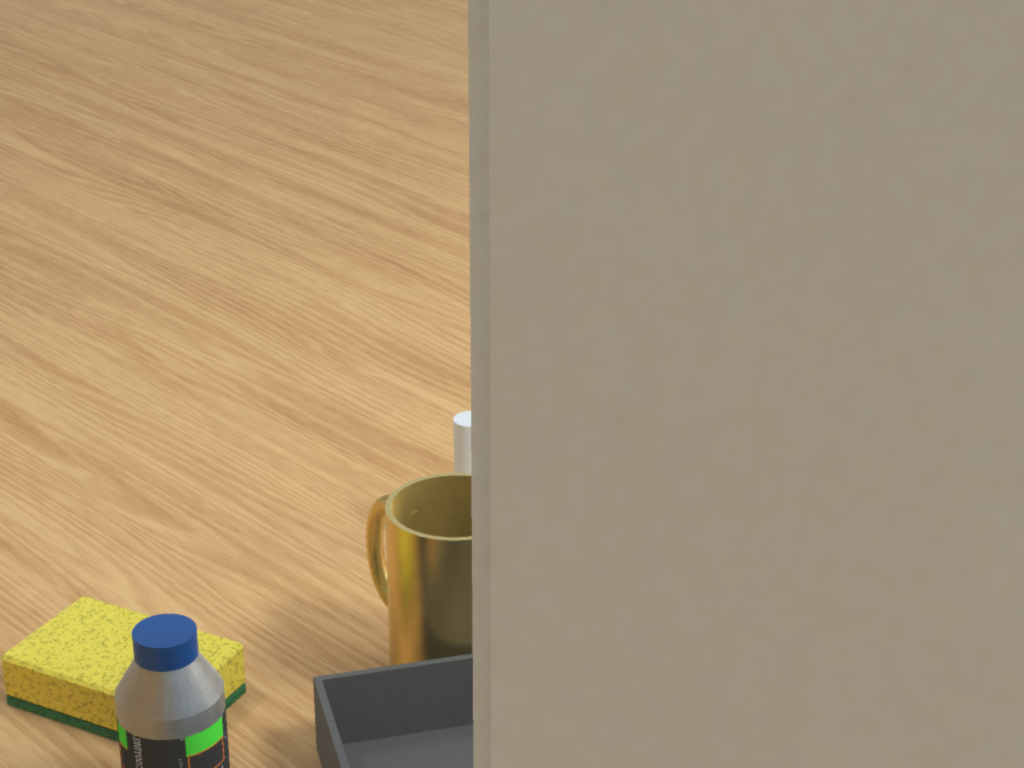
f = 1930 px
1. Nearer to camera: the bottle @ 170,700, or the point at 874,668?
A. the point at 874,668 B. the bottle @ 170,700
A
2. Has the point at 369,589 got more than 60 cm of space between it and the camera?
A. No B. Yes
B
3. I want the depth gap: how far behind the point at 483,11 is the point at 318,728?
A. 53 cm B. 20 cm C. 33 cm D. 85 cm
A
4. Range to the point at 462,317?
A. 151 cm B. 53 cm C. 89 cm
A
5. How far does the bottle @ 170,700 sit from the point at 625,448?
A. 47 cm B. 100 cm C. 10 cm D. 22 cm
A
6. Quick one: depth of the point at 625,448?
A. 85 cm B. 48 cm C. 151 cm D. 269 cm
B
